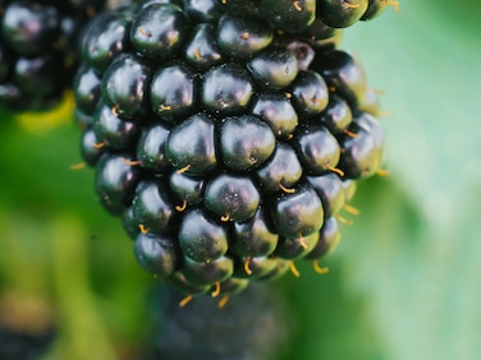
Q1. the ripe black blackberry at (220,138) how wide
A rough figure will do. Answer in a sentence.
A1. That'd be about 2 centimetres.

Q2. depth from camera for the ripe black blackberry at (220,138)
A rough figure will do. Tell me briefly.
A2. Estimated at 10 centimetres.

